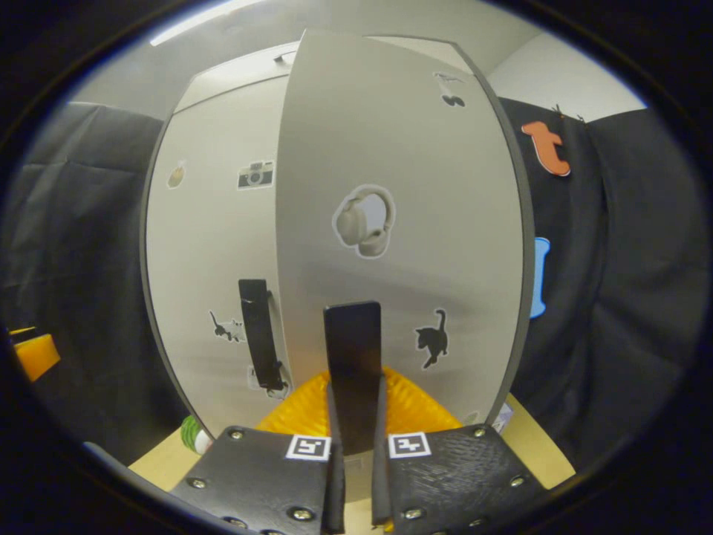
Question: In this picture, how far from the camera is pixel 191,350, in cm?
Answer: 19.1

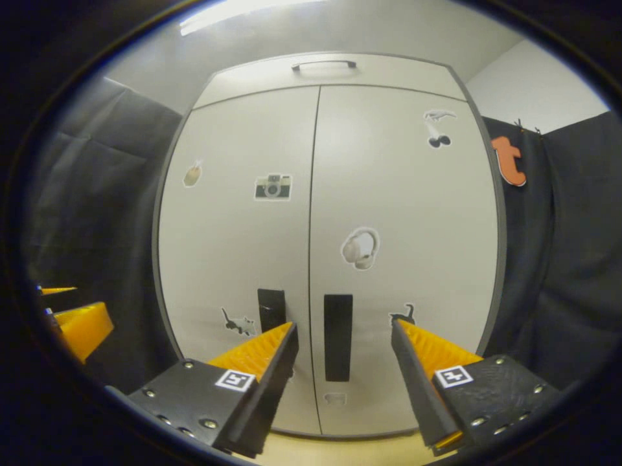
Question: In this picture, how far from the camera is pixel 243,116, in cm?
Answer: 22.0

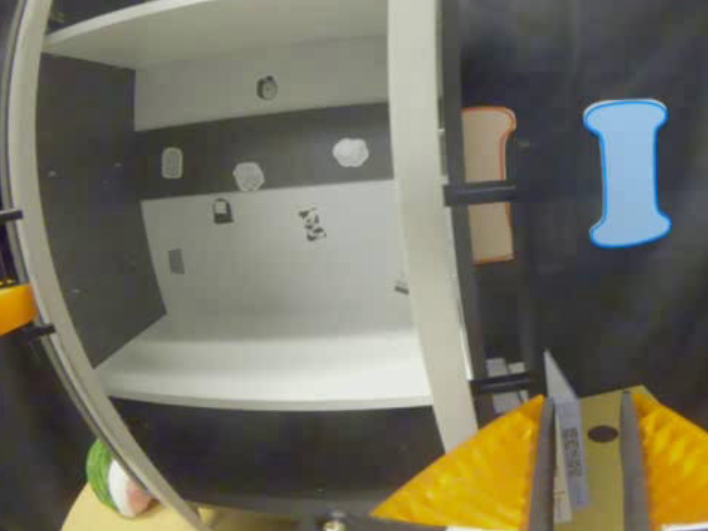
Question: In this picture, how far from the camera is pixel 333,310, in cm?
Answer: 43.2

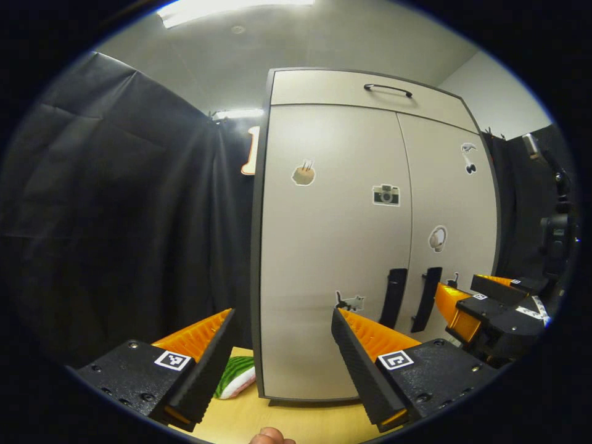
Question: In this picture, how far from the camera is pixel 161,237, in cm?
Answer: 61.3

